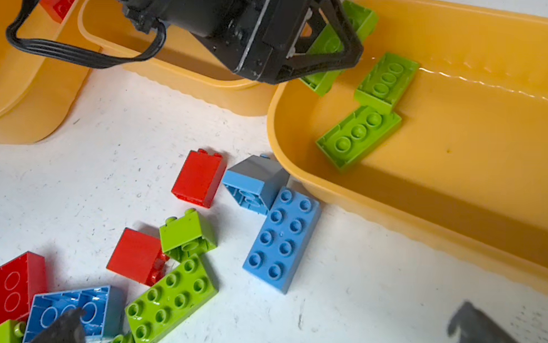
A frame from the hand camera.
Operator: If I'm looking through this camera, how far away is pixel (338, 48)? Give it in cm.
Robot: Roughly 25.7 centimeters.
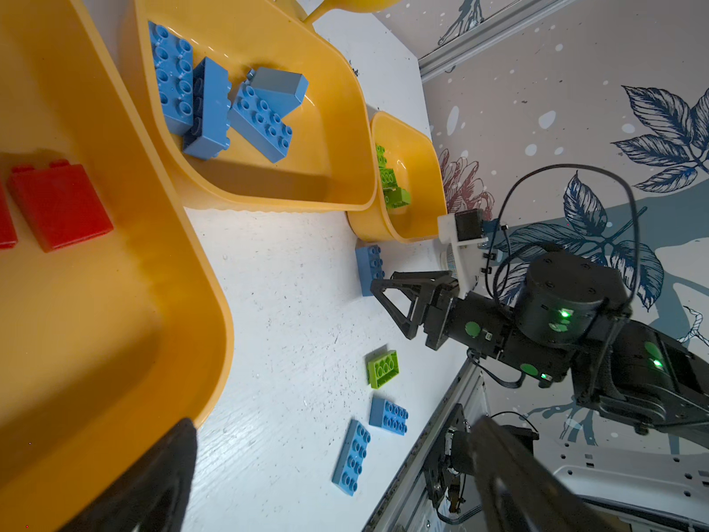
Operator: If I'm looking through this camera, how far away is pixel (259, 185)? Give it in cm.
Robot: Roughly 28.3 centimeters.
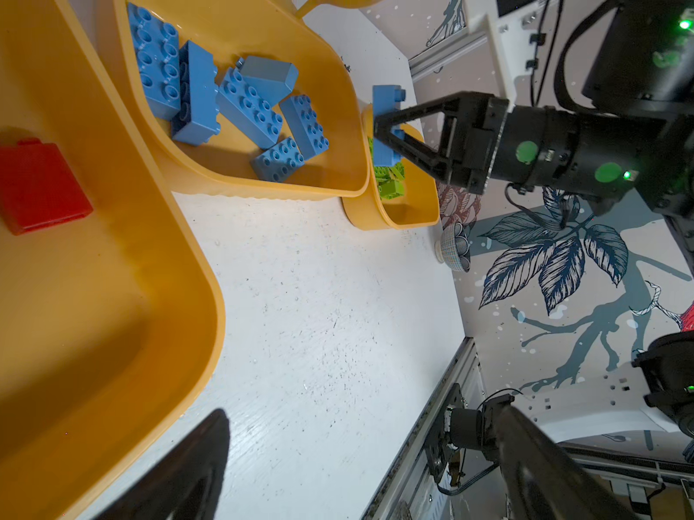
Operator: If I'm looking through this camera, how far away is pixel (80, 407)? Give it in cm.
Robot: Roughly 17.3 centimeters.
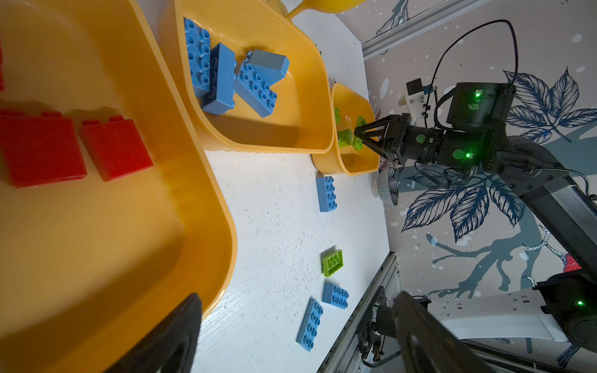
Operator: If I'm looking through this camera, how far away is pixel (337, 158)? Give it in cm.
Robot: Roughly 35.9 centimeters.
